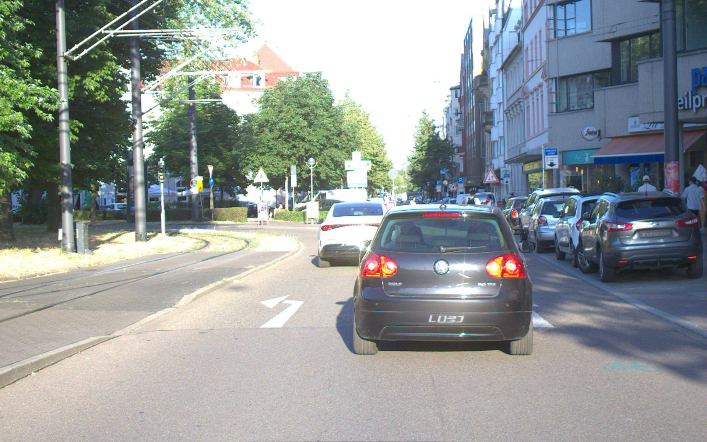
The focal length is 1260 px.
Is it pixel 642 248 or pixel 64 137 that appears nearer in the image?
pixel 642 248

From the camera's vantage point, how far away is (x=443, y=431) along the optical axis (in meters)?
8.46

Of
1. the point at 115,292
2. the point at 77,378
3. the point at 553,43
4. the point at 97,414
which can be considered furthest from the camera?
the point at 553,43

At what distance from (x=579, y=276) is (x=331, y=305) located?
808 centimetres

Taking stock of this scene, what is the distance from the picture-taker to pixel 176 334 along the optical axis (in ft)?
48.2

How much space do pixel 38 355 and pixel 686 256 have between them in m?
13.1

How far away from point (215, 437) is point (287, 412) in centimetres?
98

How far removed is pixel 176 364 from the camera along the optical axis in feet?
39.3

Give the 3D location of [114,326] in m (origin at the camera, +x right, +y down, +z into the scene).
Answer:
(-2.94, 1.36, 15.69)

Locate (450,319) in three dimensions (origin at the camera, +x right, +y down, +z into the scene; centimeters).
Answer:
(89, 91, 1122)

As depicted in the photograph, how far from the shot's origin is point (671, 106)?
3994 centimetres

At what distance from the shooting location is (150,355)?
12.6m

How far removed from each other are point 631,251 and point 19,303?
33.8 feet

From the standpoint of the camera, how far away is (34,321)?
1603 cm

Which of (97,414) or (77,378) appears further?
(77,378)

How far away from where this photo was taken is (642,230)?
71.7 ft

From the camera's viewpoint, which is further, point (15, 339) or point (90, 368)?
point (15, 339)

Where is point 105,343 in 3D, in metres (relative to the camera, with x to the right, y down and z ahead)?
(-2.63, 1.35, 13.51)

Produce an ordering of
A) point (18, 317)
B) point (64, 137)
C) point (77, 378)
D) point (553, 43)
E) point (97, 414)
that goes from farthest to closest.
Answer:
point (553, 43)
point (64, 137)
point (18, 317)
point (77, 378)
point (97, 414)

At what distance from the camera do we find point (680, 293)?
65.4 feet

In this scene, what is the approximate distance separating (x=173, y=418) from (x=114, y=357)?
12.1 feet

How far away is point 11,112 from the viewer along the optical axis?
2536cm

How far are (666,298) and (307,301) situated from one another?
551cm
